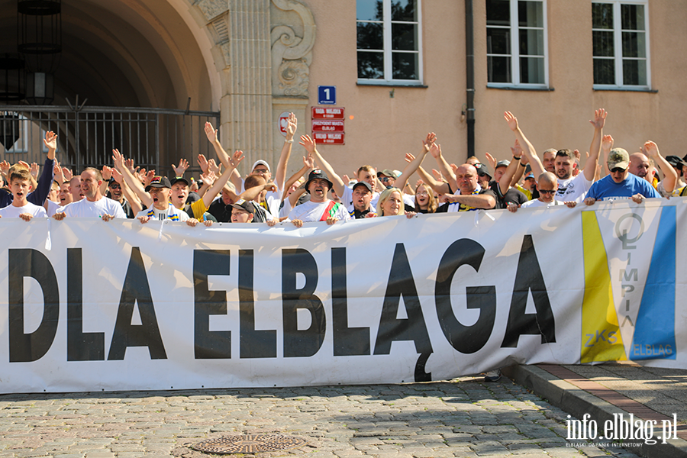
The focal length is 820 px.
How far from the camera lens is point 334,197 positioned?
9.62 metres

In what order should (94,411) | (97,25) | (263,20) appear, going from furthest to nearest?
(97,25)
(263,20)
(94,411)

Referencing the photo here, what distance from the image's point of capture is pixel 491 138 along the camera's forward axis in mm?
14812

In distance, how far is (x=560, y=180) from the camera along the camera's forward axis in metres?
8.85

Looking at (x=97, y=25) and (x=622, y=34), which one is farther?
(x=97, y=25)

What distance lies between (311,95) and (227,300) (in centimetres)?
741

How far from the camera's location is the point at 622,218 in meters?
7.25

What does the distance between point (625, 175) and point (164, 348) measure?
446 cm

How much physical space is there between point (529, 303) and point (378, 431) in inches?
94.4

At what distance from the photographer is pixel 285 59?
45.3 feet

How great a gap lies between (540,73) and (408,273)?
30.4 feet

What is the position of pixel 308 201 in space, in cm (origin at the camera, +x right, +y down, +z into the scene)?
(-34, -27, 806)

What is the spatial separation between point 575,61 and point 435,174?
5.02 meters

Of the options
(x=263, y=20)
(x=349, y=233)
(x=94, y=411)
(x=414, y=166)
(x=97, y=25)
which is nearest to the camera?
(x=94, y=411)

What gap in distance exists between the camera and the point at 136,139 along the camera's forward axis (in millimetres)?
22750

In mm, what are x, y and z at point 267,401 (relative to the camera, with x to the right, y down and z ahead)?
(-604, 1374, 6488)

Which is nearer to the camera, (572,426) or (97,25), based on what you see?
(572,426)

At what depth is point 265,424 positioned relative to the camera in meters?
5.67

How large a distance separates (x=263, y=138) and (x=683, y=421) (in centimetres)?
968

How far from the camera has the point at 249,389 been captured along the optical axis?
704 centimetres

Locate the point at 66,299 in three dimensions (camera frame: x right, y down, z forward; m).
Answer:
(-2.40, 0.61, 7.07)

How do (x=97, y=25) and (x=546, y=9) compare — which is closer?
(x=546, y=9)

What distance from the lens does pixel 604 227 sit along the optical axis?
23.8 ft
